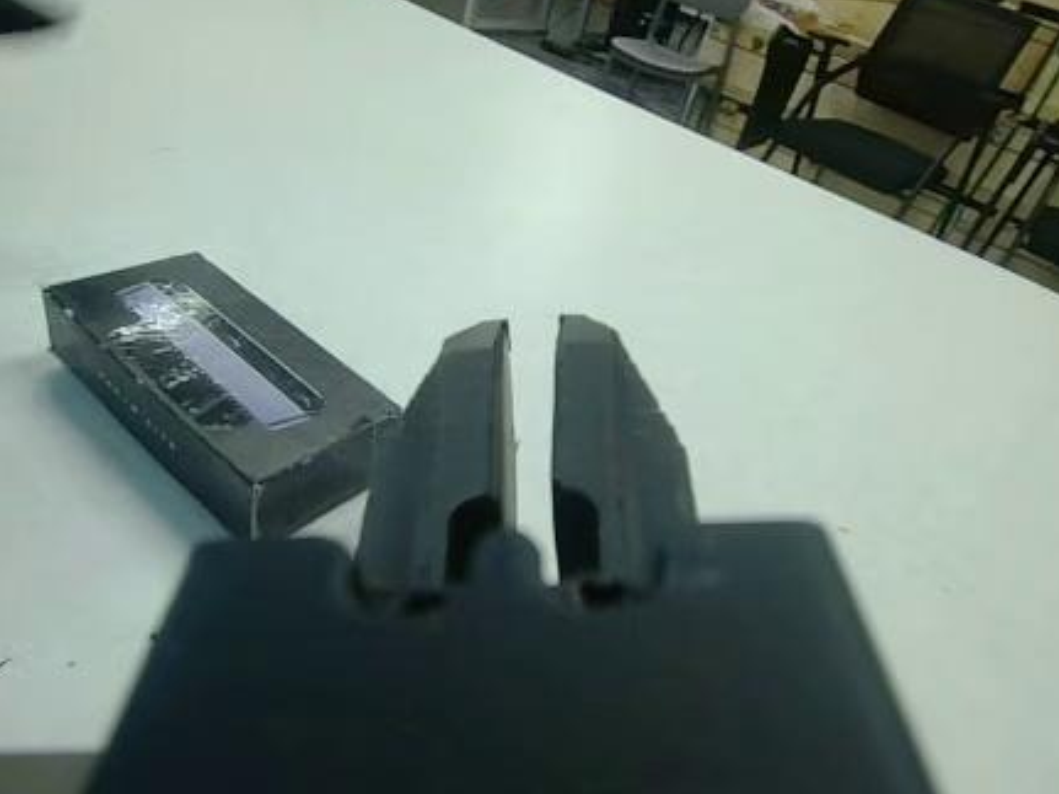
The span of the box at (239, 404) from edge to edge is 0.063m.
